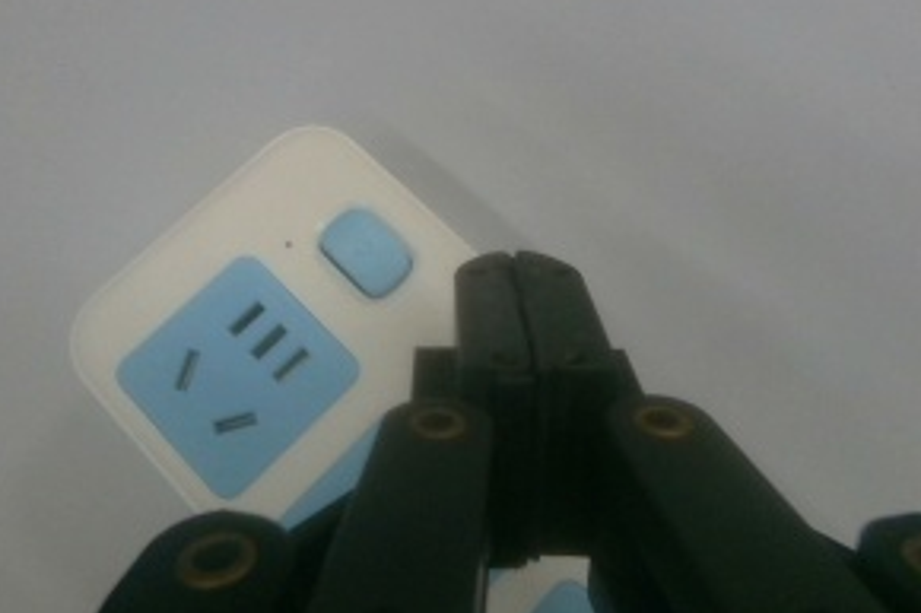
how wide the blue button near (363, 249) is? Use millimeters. 13 mm
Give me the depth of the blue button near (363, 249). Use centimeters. 13.6 cm
